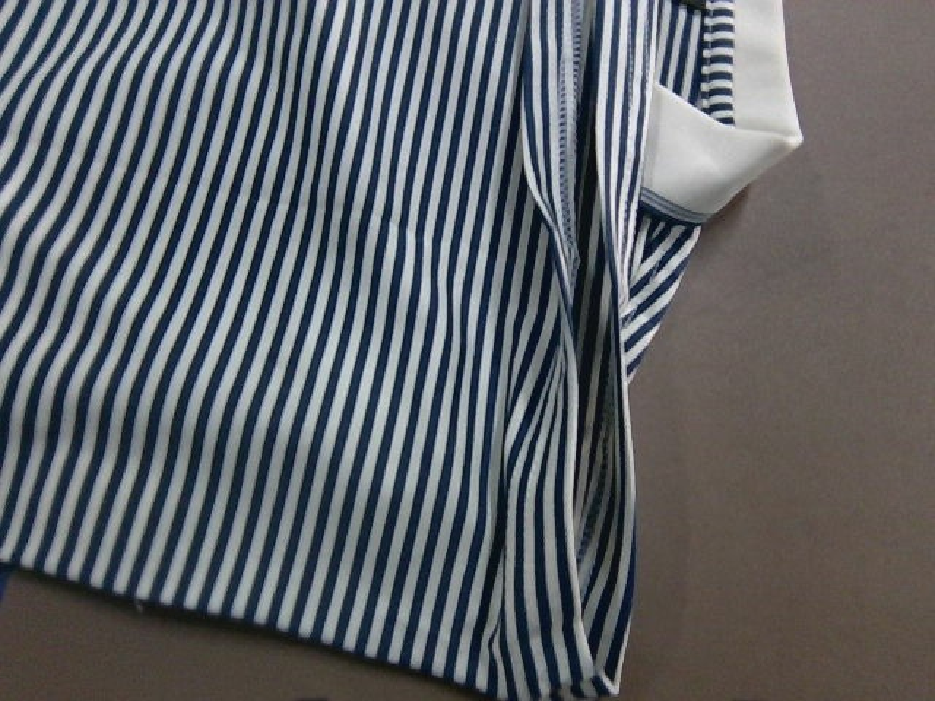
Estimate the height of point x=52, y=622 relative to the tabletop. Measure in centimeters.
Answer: Its height is 0.0 cm.
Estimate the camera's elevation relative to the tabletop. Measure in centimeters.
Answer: The camera is at 20.7 cm.
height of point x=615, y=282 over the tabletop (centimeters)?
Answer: Its height is 1.5 cm.
